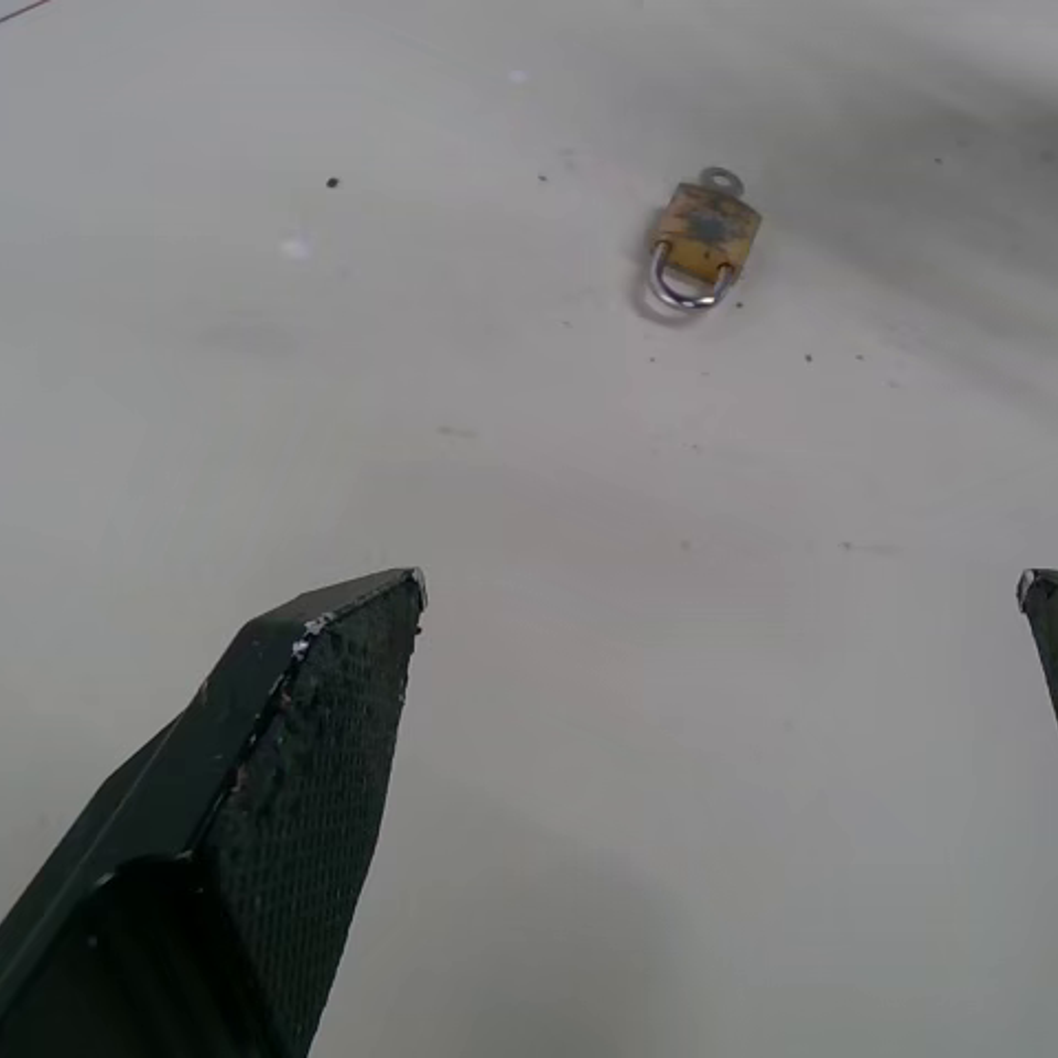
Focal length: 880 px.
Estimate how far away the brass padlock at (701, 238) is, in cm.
21.0
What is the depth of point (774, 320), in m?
0.21
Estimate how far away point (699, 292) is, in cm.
21.2
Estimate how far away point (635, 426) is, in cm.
18.8
